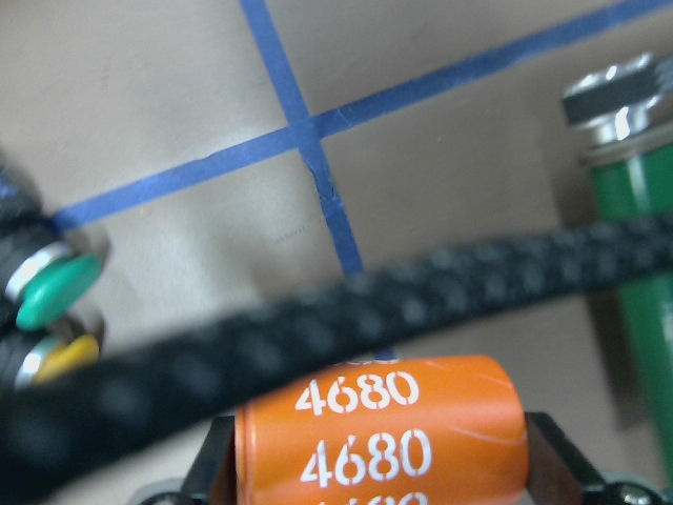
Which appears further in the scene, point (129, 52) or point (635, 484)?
point (129, 52)

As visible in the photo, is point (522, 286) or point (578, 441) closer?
point (522, 286)

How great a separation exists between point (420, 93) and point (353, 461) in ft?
0.564

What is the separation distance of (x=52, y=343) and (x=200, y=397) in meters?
0.132

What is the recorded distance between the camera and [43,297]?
21.8cm

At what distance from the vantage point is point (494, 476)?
127 mm

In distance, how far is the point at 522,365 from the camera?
25.5 centimetres

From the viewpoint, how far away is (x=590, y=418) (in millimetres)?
260

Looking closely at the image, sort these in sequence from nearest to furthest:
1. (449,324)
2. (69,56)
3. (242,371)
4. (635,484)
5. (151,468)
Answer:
1. (635,484)
2. (242,371)
3. (449,324)
4. (69,56)
5. (151,468)

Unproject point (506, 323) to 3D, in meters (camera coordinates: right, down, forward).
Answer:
(0.085, 0.037, 0.251)

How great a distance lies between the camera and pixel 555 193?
24.2 cm

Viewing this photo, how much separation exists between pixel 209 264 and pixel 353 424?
5.51 inches

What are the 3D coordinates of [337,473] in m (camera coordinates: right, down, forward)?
(-0.001, 0.055, 0.119)

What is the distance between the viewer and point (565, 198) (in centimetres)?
24.2

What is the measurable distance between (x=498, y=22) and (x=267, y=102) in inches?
4.51

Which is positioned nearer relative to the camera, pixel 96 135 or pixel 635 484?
pixel 635 484

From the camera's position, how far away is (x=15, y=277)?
0.709 ft

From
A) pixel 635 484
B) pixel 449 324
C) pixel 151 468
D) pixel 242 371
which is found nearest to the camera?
pixel 635 484

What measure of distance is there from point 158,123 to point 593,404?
0.264 m

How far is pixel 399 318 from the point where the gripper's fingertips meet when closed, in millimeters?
40

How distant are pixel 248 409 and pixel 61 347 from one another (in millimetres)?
151

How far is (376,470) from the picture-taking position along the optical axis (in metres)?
0.121

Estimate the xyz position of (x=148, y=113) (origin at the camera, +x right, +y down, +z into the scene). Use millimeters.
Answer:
(-90, -65, 227)

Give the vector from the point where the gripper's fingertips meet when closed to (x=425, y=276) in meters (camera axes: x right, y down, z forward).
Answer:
(0.021, -0.049, 0.030)

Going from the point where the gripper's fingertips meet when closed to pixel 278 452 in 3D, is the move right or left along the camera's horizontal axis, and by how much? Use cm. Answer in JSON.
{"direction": "left", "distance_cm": 2.7}

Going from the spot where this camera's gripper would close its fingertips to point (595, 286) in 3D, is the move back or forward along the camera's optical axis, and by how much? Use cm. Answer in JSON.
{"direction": "forward", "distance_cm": 3.2}

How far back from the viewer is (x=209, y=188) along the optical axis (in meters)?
0.234
